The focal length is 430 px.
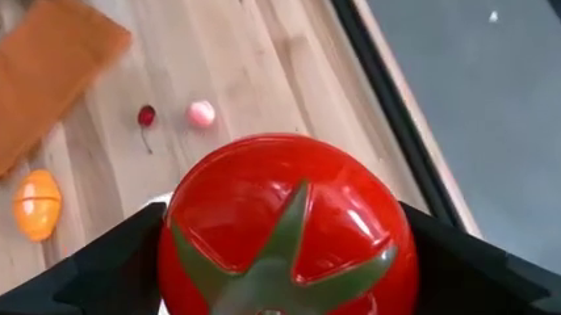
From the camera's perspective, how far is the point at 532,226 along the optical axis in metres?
1.462

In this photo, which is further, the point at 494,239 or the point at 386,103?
the point at 494,239

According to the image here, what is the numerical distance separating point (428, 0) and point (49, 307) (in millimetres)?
1876

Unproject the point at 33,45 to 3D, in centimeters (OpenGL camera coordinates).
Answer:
(-29.4, 13.4, -47.8)

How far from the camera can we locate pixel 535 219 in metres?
1.471

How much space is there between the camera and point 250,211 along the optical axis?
0.258 ft

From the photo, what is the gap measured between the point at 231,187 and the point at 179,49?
1.544 ft

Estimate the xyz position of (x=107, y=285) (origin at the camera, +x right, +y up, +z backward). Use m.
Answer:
(-0.027, -0.020, -0.065)

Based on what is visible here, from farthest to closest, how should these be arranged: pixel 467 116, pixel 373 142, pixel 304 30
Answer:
pixel 467 116, pixel 304 30, pixel 373 142

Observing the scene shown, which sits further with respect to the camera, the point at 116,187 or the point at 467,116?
the point at 467,116

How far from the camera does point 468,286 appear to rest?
0.075 metres

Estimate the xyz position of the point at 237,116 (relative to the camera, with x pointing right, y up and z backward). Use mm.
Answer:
(-52, 49, -497)

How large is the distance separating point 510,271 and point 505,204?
5.154 ft

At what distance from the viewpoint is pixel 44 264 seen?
41.4 centimetres

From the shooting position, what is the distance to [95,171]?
1.482 ft

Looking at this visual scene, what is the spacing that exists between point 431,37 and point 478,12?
0.808ft

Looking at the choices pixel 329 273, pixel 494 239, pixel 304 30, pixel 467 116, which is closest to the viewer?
pixel 329 273

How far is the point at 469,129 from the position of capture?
5.076 feet

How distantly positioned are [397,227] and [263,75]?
0.452m

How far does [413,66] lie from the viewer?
160.1cm

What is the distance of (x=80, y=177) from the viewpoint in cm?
44.7

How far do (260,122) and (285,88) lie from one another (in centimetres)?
5.5
